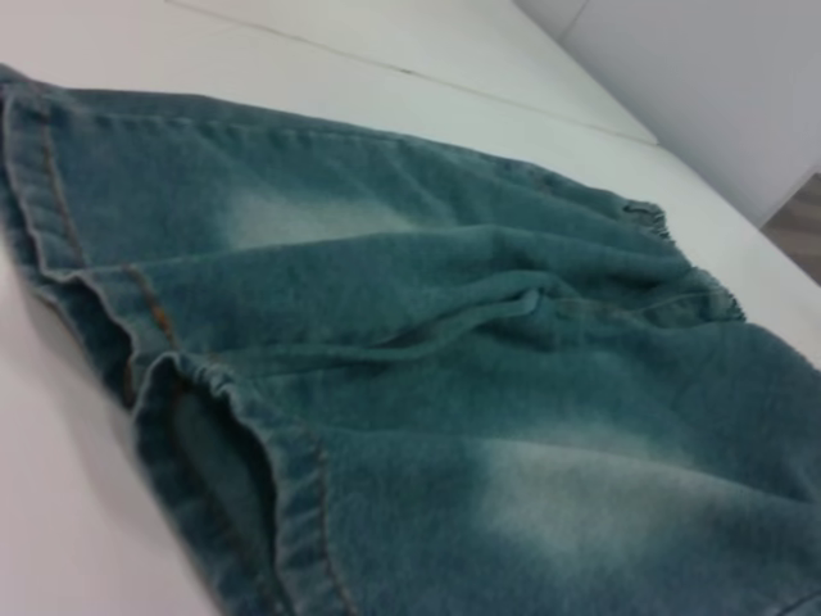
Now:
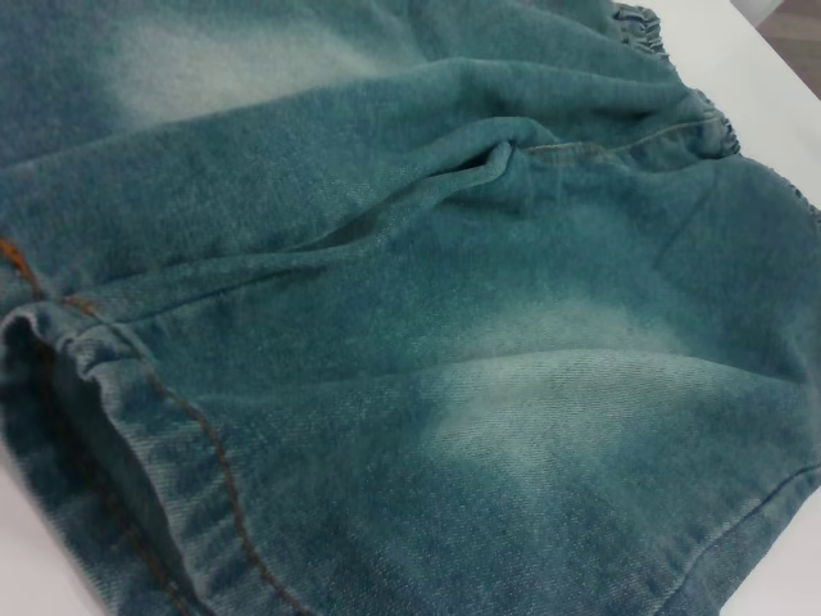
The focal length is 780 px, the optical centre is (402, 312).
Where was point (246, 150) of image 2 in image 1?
[329, 269]
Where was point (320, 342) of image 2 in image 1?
[380, 424]
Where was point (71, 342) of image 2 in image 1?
[205, 369]
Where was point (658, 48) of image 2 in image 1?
[665, 235]
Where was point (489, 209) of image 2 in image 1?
[520, 342]
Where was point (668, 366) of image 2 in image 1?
[685, 479]
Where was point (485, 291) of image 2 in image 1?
[518, 406]
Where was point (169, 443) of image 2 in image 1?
[283, 435]
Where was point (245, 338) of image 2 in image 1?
[322, 411]
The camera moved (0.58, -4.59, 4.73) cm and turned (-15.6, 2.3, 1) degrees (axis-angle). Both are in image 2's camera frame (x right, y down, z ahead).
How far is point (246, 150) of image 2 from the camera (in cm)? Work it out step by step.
Match in image 1: (329, 269)
Lens distortion: small
With the camera's turn undone = (329, 269) rotated by (15.6, -2.3, -1) degrees = (290, 48)
Shift in y = 48 - 150 = -102 px
Pixels from centre = 48 - 312 = -264 px
Depth = (focal length · move down - pixels from centre · move ahead) / shift = (780 · (-4.59) - (-264) · 4.73) / (-102) = (-3580.2 - (-1248.72)) / (-102) = -2331.48 / (-102) = 22.9 cm
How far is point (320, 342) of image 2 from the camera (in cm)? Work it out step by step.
Match in image 1: (380, 424)
Lens distortion: small
With the camera's turn undone = (380, 424) rotated by (15.6, -2.3, -1) degrees = (349, 211)
Shift in y = 211 - 342 = -131 px
Pixels from centre = 211 - 312 = -101 px
Depth = (focal length · move down - pixels from centre · move ahead) / shift = (780 · (-4.59) - (-101) · 4.73) / (-131) = (-3580.2 - (-477.73)) / (-131) = -3102.47 / (-131) = 23.7 cm
